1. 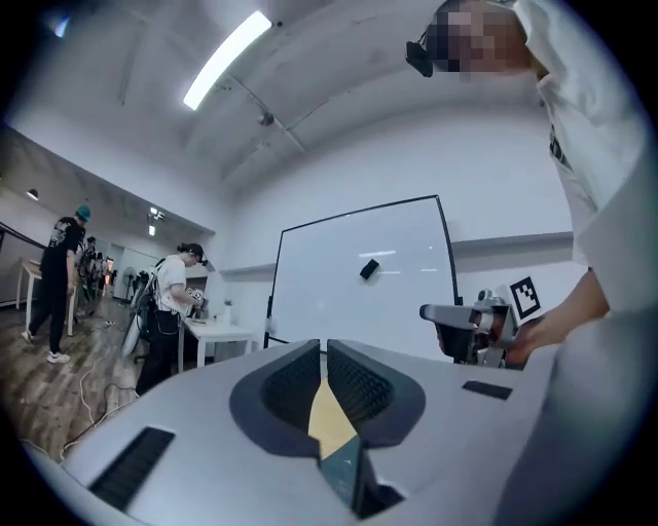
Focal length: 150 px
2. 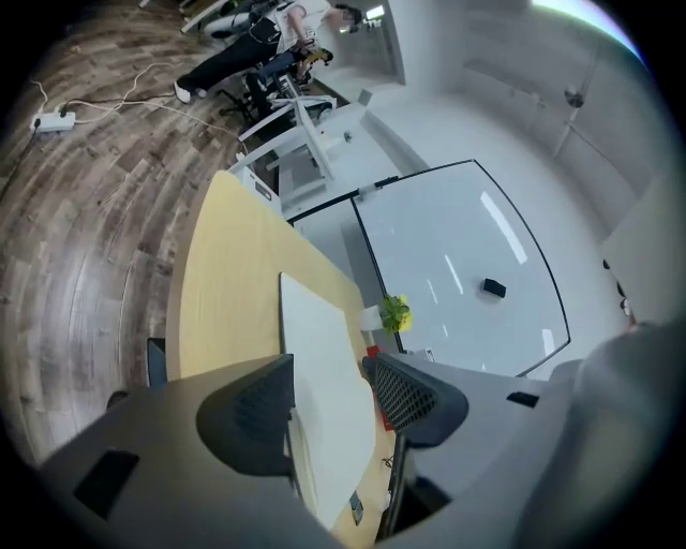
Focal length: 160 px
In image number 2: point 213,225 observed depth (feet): 0.4
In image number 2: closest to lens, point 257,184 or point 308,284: point 308,284
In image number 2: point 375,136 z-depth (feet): 5.2
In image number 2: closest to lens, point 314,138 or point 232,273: point 232,273
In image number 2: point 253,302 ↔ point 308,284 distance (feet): 0.4
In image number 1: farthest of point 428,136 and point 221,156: point 221,156
